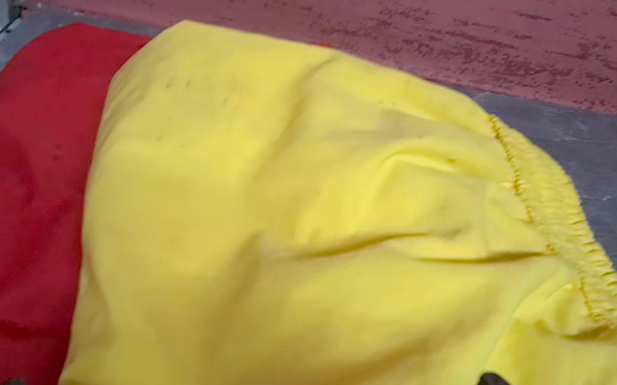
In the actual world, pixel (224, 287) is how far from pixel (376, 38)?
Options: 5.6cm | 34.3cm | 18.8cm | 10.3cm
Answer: 34.3cm
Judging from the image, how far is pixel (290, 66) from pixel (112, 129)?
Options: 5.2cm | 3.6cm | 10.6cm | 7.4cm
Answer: 10.6cm
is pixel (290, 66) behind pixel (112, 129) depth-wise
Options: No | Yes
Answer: Yes
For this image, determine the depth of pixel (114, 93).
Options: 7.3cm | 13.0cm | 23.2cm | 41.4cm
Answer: 23.2cm
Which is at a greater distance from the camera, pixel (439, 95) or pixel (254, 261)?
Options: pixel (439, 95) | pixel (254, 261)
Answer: pixel (439, 95)
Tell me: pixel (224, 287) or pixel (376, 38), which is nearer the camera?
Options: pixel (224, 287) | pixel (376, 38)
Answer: pixel (224, 287)
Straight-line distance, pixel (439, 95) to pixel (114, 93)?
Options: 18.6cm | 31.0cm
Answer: 18.6cm
